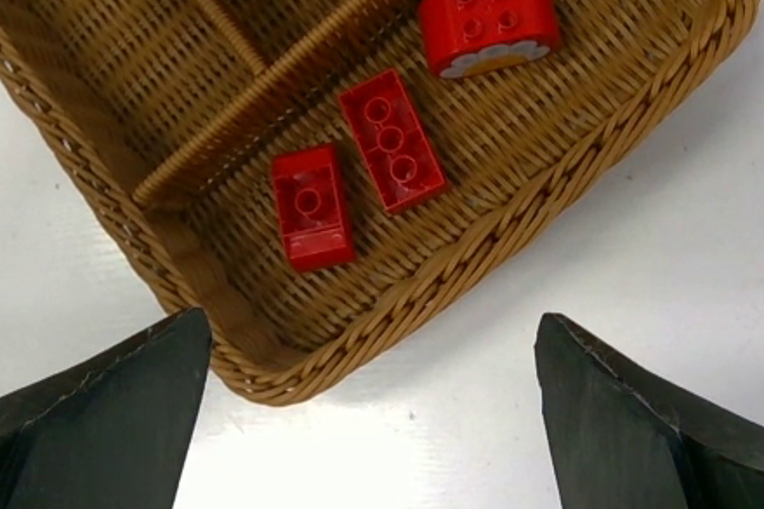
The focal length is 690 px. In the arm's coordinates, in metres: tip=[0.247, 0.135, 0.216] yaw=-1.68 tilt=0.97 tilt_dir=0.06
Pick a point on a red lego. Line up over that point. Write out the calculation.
Red lego: at (487, 23)
Where the gripper would land: (481, 312)
Error right in the picture: about 0.010 m
Error up in the picture: about 0.131 m
Picture right, in the arm's axes = (cos(yaw), sin(yaw)) = (cos(-1.68), sin(-1.68)) = (-0.109, -0.994)
Picture up, in the arm's axes = (-sin(yaw), cos(yaw)) = (0.994, -0.109)
Move = error right * picture right + error up * picture up = 0.010 * (-0.109, -0.994) + 0.131 * (0.994, -0.109) = (0.129, -0.024) m
New position = tip + move = (0.247, 0.135) + (0.129, -0.024) = (0.376, 0.111) m
Length of the move = sqrt(0.129^2 + (-0.024)^2) = 0.131 m
Lined up before the move (within 0.02 m)? 0.131 >= 0.02, so no
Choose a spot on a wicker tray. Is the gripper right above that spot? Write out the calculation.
Wicker tray: at (165, 66)
Where the gripper would land: (481, 312)
Error right in the picture: about -0.172 m
Error up in the picture: about 0.135 m
Picture right, in the arm's axes = (cos(yaw), sin(yaw)) = (cos(-1.68), sin(-1.68)) = (-0.109, -0.994)
Picture up, in the arm's axes = (-sin(yaw), cos(yaw)) = (0.994, -0.109)
Move = error right * picture right + error up * picture up = -0.172 * (-0.109, -0.994) + 0.135 * (0.994, -0.109) = (0.153, 0.156) m
New position = tip + move = (0.247, 0.135) + (0.153, 0.156) = (0.400, 0.291) m
Length of the move = sqrt(0.153^2 + 0.156^2) = 0.219 m
Lined up (within 0.02 m)? 0.219 >= 0.02, so no
